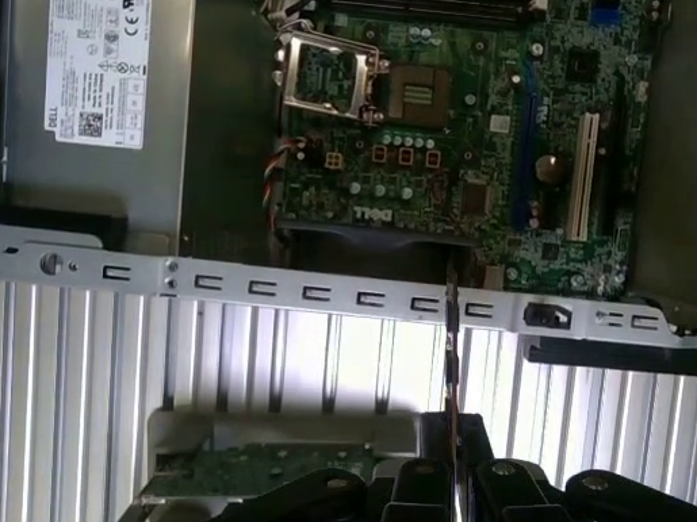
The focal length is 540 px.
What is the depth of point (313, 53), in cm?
36.3
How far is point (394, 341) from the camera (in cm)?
38.8
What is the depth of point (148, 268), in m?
0.215
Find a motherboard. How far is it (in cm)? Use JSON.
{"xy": [463, 76], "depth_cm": 36.5}
